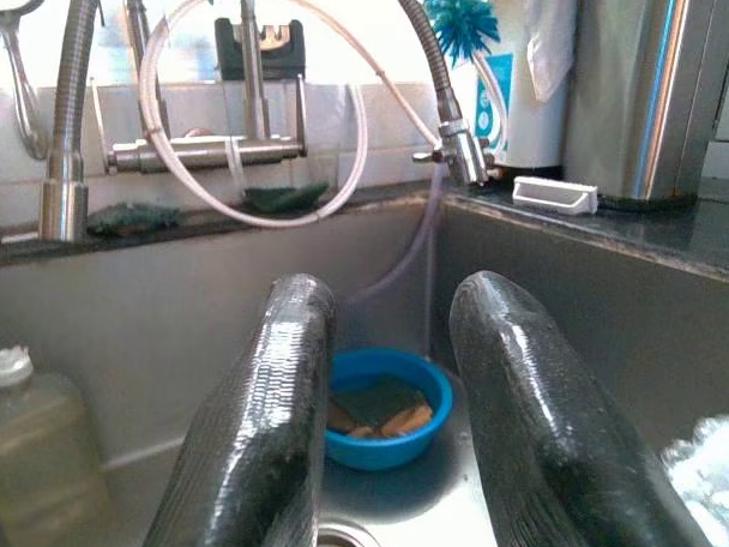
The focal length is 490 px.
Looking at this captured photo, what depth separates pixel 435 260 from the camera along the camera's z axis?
0.580 m

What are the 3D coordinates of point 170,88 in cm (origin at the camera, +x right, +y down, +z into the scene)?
(-18.7, -17.8, 45.6)

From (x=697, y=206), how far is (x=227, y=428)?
0.540 metres

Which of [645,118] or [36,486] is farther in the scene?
[645,118]

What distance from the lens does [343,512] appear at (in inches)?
16.33

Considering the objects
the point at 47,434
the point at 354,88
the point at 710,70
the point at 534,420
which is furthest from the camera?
the point at 354,88

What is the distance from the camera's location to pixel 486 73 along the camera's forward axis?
0.443m

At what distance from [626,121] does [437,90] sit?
197 millimetres

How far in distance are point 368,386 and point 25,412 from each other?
320mm

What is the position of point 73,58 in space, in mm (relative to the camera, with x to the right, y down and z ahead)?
(-165, -122, 268)

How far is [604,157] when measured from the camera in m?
0.466

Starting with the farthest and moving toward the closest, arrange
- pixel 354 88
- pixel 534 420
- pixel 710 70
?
pixel 354 88 → pixel 710 70 → pixel 534 420

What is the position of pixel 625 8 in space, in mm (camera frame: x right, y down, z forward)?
(235, -238, 430)

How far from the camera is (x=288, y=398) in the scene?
0.061m

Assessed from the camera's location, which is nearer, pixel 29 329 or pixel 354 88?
pixel 29 329

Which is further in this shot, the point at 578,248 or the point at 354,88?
the point at 354,88

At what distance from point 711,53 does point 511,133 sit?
0.605 ft

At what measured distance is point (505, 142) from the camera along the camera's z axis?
0.540 m

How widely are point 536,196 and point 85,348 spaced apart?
1.469 feet

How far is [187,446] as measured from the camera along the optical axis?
0.059 metres

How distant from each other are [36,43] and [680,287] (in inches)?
22.10

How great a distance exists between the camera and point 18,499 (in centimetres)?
36.6

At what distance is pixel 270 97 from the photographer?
1.610ft
